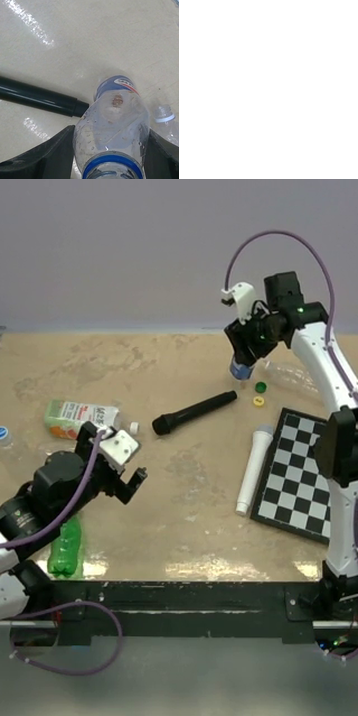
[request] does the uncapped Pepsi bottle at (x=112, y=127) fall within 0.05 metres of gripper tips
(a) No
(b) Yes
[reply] b
